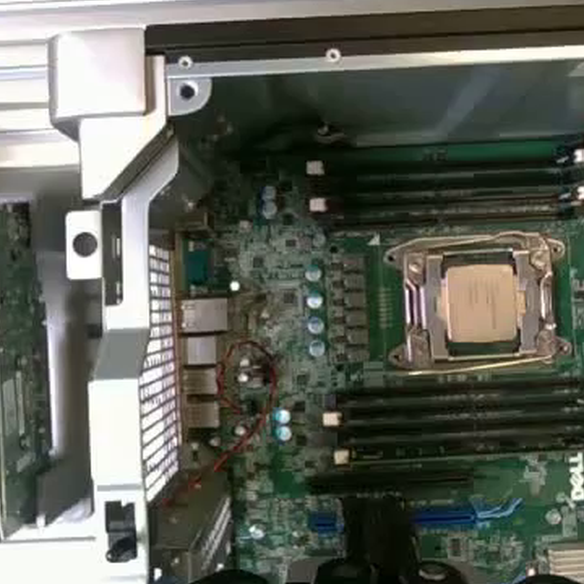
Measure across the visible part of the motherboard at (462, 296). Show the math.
Actual size ~ 23.5 cm
Endpoints: (458, 145), (470, 563)
Size in pixels = sqrt((470 - 458)**2 + (563 - 145)**2) = 418 px
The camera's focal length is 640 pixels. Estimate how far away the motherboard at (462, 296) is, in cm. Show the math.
Depth = focal length * actual size / size in pixels = 640 * 23.5 / 418 = 36.0 cm
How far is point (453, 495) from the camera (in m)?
0.354
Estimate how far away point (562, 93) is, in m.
0.276
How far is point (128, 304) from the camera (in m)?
0.225
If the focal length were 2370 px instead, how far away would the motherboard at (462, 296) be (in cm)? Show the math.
Depth = focal length * actual size / size in pixels = 2370 * 23.5 / 418 = 133.2 cm
